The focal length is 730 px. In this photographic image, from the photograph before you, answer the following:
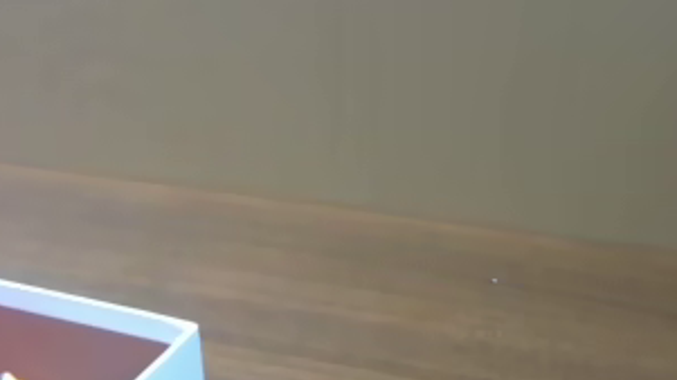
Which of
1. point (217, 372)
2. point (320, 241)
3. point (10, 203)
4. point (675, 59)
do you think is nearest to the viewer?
point (217, 372)

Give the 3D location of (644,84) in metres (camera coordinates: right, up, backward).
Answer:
(0.234, 0.081, -0.535)

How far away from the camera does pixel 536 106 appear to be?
57.0 centimetres

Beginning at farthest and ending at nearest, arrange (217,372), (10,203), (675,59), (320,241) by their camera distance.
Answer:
(10,203) → (320,241) → (675,59) → (217,372)

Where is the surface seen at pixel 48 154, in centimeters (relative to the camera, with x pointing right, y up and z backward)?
(-27.3, 3.3, -74.7)

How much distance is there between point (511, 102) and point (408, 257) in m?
0.149

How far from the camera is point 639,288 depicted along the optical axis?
514 millimetres

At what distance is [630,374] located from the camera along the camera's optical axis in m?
0.417

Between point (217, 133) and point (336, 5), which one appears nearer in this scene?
point (336, 5)

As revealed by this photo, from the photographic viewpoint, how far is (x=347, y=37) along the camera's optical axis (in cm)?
60.2

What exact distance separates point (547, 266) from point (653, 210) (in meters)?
0.106

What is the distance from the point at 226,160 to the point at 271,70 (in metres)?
0.099

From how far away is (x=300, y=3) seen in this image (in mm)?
606

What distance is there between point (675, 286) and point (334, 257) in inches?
10.26

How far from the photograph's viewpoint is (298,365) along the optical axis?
0.435 metres

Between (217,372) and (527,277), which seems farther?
(527,277)

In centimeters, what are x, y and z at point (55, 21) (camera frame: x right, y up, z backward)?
(-24.3, 14.6, -68.9)

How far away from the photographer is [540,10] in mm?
543

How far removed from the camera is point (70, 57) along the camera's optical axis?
69.8 centimetres

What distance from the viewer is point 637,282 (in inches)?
20.67

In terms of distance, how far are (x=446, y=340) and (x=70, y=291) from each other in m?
0.256

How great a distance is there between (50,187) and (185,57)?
0.170m

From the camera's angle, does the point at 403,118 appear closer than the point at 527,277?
No
